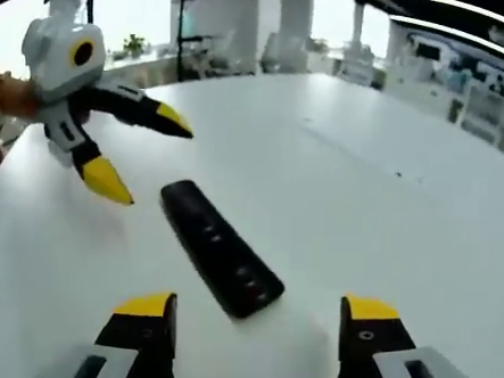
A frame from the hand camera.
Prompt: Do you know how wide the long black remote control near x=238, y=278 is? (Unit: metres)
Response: Just about 0.040 metres.

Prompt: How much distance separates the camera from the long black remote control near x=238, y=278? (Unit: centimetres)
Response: 15.2 centimetres or so.

